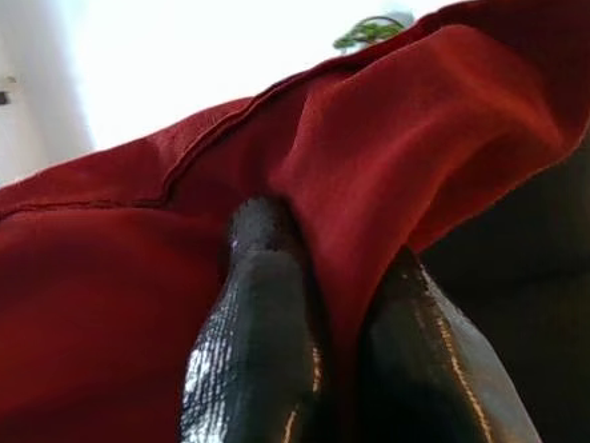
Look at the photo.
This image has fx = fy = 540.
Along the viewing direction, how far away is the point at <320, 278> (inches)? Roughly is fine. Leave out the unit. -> 3
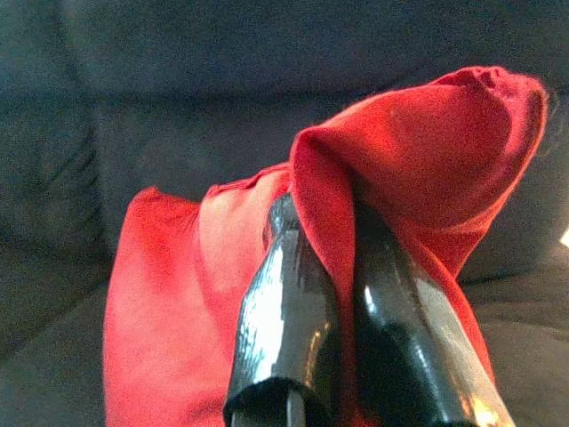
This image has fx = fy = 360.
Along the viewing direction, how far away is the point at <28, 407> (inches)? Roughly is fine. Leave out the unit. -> 17
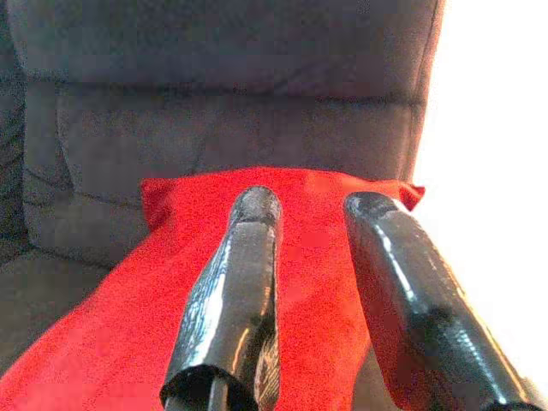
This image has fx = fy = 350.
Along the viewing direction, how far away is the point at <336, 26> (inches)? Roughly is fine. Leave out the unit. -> 15
